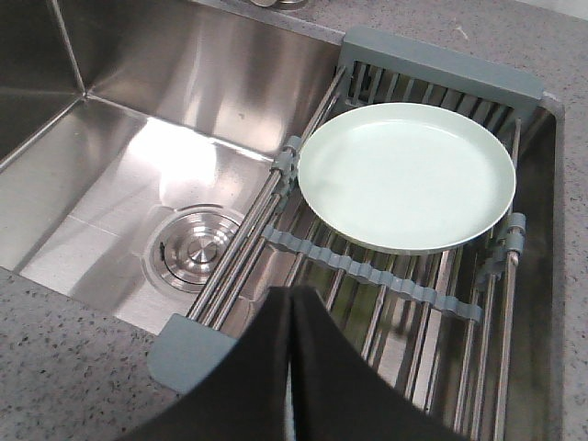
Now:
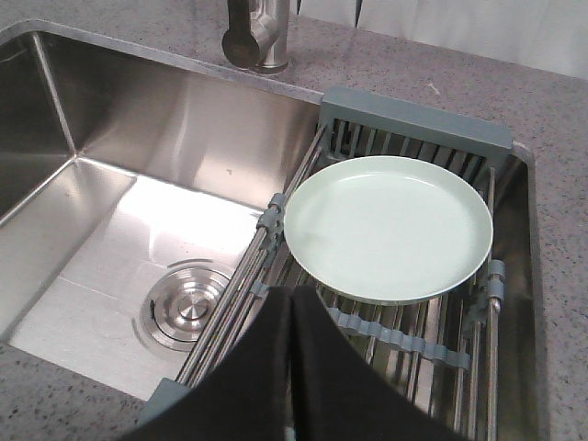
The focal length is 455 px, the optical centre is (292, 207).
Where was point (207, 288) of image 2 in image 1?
[216, 233]
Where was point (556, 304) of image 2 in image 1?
[577, 259]
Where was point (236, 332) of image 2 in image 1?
[245, 276]
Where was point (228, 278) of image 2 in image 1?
[237, 224]
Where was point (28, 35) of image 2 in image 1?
out of view
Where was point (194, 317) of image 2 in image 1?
[203, 260]
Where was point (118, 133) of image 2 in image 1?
[127, 71]
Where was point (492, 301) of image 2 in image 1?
[511, 254]
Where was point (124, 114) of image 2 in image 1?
[134, 50]
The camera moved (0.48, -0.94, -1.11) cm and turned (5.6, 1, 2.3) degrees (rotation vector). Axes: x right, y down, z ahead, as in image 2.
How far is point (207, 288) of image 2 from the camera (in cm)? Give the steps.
In image 1: (216, 233)
Lens distortion: small
Without the rotation = (216, 233) rotated by (-5.6, -1, -2.3) degrees = (209, 281)
Disparity in y = 281 - 288 = -7 px, too small to triangulate
Estimated depth: about 54.2 cm
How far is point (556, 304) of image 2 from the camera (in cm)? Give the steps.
In image 1: (577, 259)
Lens distortion: small
Without the rotation = (577, 259) rotated by (-5.6, -1, -2.3) degrees = (573, 292)
Disparity in x = 573 - 556 = 17 px
Pixels from centre = 573 - 292 = 281 px
Depth = (focal length * move right - pixels from centre * move ahead) / disparity = (455 * 0.48 - 281 * (-1.11)) / 17 = (218.4 - (-311.91)) / 17 = 530.31 / 17 = 31.2 cm
